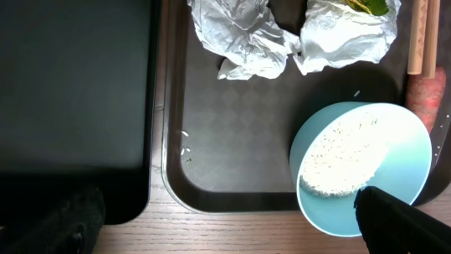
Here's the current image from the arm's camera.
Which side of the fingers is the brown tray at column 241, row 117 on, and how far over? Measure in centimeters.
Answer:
It's 1.1 centimeters right.
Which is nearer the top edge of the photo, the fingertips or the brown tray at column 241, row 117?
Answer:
The brown tray at column 241, row 117 is closer to the top edge than the fingertips.
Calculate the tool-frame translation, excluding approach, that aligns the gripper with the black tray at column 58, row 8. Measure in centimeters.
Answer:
You'd move 11.9 centimeters left and 4.9 centimeters up.
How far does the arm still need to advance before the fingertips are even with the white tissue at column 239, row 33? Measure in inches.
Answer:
4.6 inches from the fingertips.
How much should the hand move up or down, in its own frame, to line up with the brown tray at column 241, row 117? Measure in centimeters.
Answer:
It's 4.1 centimeters down in the gripper's frame.
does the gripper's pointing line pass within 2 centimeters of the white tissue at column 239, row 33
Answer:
No
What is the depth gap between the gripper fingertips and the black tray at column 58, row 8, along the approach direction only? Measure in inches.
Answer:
The black tray at column 58, row 8 is 5.0 inches ahead.
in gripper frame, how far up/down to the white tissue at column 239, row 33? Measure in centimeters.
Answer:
Shift 3.4 centimeters up.
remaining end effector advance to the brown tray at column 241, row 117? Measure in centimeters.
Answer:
Roughly 13.5 centimeters ahead of the tips.
